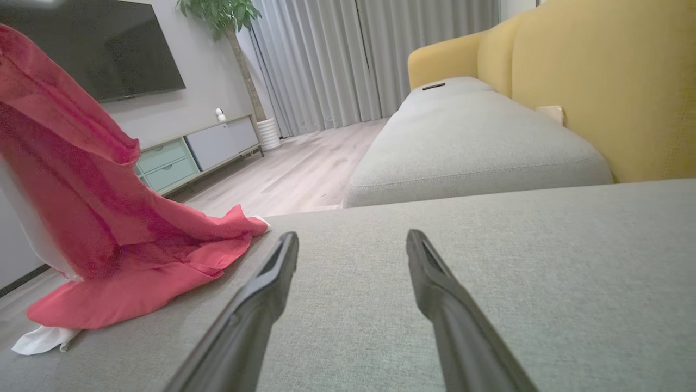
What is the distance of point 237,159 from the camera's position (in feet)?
10.804

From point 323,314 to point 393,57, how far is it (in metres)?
3.673

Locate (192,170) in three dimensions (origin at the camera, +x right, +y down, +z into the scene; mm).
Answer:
(-1323, -404, 2263)

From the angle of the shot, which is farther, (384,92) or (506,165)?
(384,92)

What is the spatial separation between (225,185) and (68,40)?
4.583 feet

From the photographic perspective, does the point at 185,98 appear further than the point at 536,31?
Yes

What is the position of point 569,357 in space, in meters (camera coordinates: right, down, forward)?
(0.138, 0.088, 0.163)

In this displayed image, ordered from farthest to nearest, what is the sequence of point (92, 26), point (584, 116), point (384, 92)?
point (384, 92) → point (92, 26) → point (584, 116)

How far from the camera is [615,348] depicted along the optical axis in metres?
0.159

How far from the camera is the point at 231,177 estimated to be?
8.498 ft

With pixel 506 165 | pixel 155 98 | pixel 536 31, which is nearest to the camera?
pixel 506 165

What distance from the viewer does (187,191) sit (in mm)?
2519

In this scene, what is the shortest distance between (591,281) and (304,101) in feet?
13.302

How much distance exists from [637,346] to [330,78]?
12.885 ft

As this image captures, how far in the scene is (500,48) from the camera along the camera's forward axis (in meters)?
1.405

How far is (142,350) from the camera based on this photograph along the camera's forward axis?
10.25 inches

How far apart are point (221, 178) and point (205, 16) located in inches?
70.11

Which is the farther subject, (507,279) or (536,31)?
(536,31)

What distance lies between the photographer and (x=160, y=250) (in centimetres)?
36.3

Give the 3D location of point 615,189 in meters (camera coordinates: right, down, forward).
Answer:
(0.343, -0.036, 0.331)

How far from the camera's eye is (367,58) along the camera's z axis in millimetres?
3330

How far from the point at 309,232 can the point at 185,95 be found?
296.1 cm

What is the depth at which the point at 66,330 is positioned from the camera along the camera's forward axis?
0.984ft
